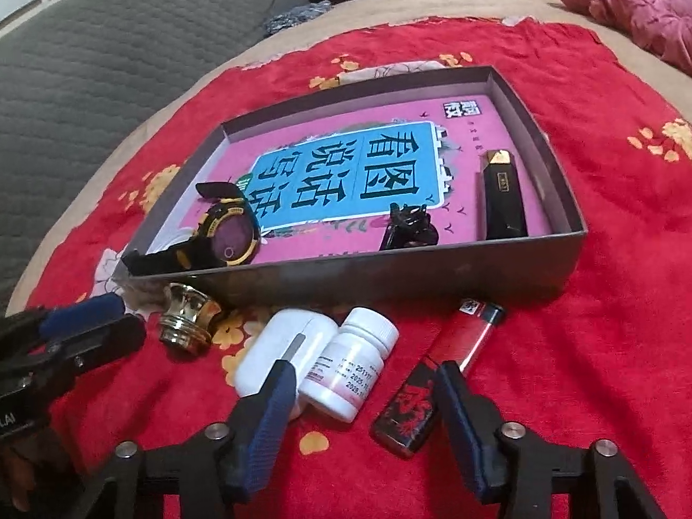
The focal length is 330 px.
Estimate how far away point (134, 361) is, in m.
0.179
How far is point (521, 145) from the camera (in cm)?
19.1
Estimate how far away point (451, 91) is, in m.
0.265
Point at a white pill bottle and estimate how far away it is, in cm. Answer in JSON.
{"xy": [346, 369], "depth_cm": 12.7}
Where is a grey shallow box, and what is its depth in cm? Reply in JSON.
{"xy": [515, 267], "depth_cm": 13.1}
